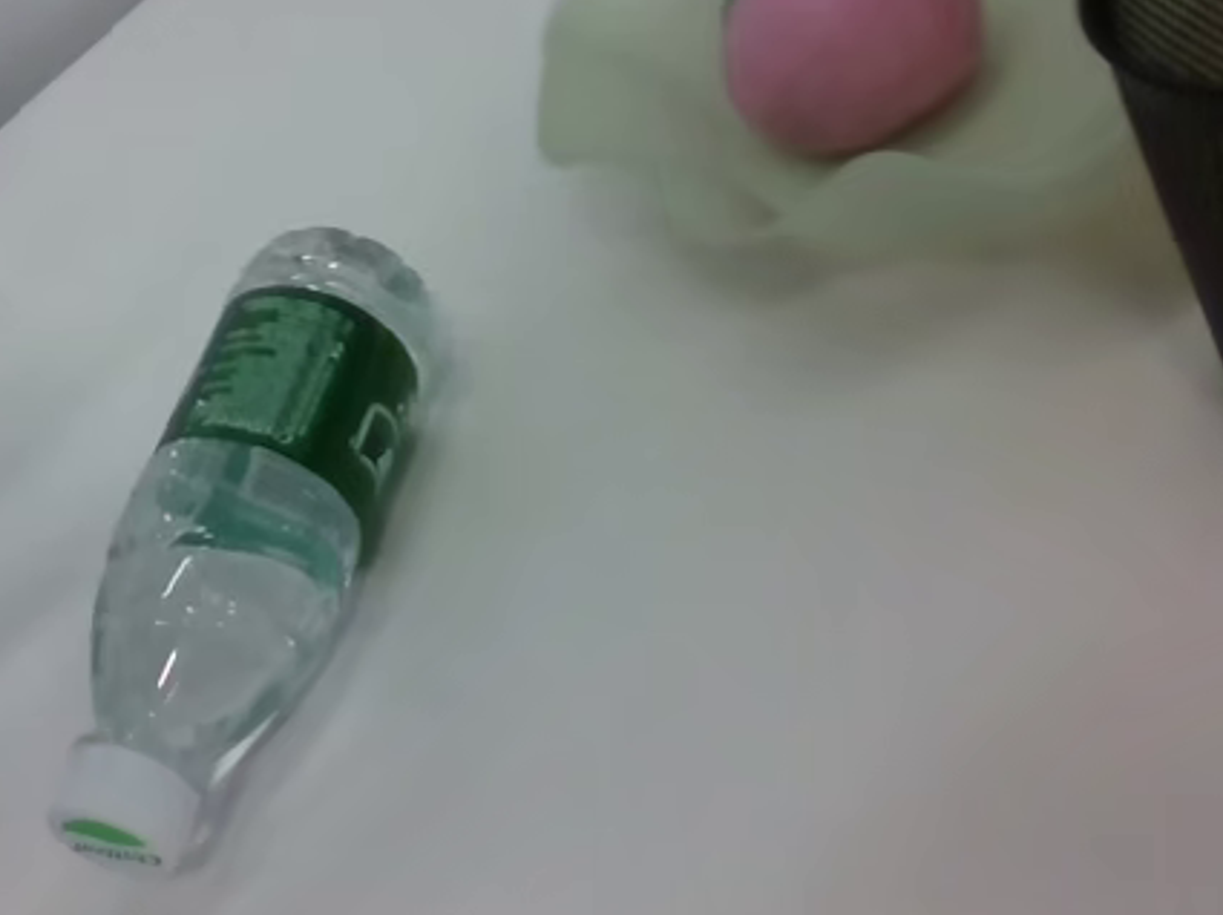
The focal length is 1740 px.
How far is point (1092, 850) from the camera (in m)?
0.302
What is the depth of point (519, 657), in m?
0.408
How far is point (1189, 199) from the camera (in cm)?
29.0
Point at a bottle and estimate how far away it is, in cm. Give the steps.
Pixel: (251, 525)
Opposite edges: (114, 865), (364, 240)
Span in pixels = sqrt((364 - 114)^2 + (865 - 240)^2) = 673 px
True span ≈ 17.8 cm
Distance = focal length * true span / span in pixels = 1740 * 17.8 / 673 = 46.0 cm
